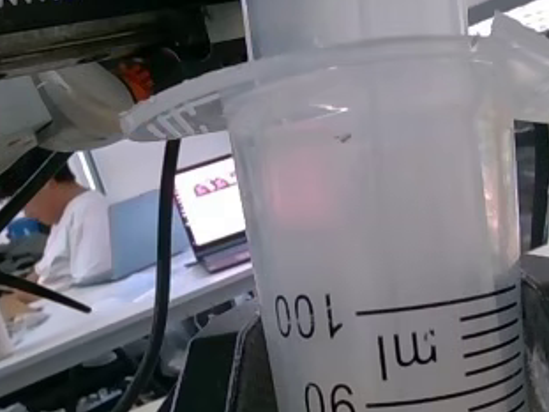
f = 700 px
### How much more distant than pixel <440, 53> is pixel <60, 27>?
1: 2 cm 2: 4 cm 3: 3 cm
2

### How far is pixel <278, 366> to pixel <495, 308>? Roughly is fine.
3 cm

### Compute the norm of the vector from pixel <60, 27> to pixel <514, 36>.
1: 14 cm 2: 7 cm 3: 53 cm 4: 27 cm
2

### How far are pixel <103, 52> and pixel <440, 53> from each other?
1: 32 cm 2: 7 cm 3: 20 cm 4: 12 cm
2

